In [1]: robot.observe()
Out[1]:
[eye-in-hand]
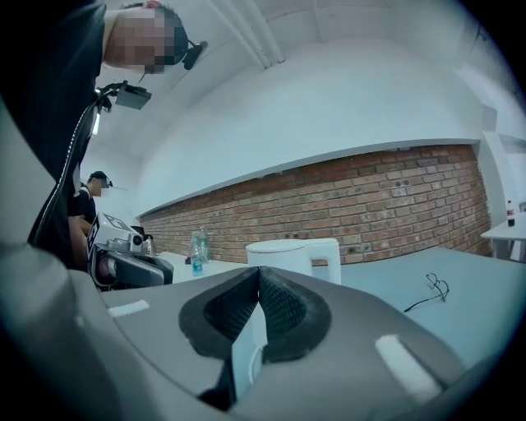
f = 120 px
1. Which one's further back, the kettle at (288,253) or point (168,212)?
Point (168,212)
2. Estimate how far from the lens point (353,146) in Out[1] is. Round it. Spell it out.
Fifty-eight centimetres
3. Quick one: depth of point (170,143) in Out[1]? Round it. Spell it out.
One hundred eighty-one centimetres
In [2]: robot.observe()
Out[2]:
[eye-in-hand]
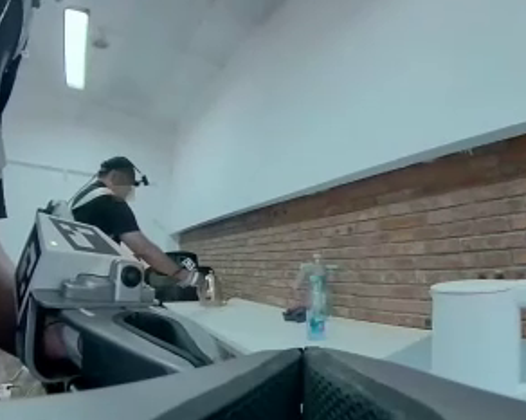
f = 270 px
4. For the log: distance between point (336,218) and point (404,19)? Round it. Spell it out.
One hundred three centimetres
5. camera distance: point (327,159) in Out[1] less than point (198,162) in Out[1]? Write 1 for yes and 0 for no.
1
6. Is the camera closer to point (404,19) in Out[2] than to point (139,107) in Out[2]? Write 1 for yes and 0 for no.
1
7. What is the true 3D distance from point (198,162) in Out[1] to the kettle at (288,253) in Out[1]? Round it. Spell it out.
One hundred thirty-six centimetres
